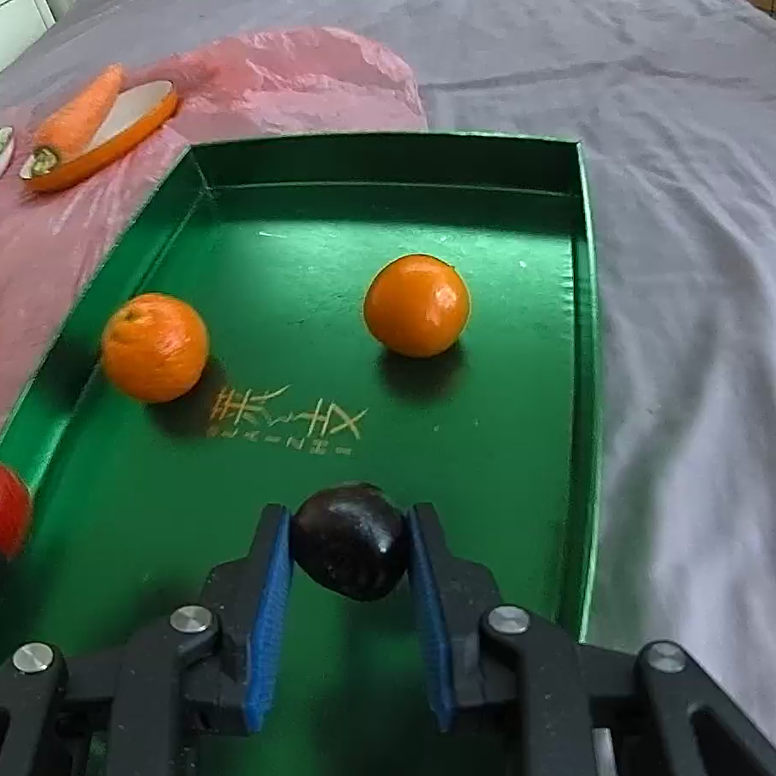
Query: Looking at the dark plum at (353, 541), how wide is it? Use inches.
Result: approximately 1.1 in
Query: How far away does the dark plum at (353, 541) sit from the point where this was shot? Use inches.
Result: approximately 4.3 in
